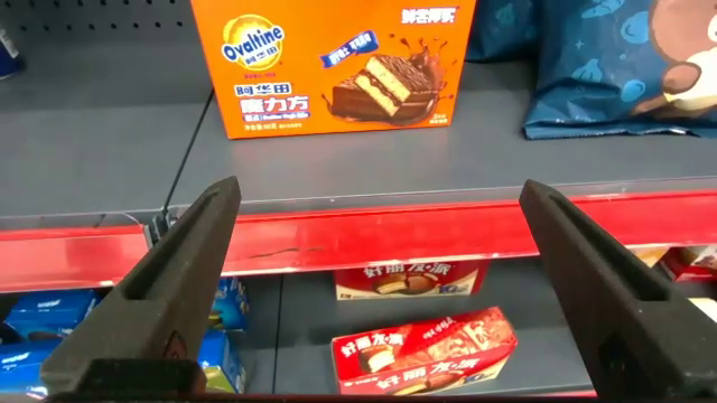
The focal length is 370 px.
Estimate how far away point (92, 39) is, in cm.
42.9
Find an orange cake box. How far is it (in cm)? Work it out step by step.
Pixel: (332, 66)
Edge pixels: (210, 69), (461, 69)
Size in pixels = 461 - 210 = 251 px
Real size ≈ 18.0 cm
Depth = focal length × real size / size in pixels = 370 × 18.0 / 251 = 26.5 cm
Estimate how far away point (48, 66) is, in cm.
38.2
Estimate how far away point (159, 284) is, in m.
0.08
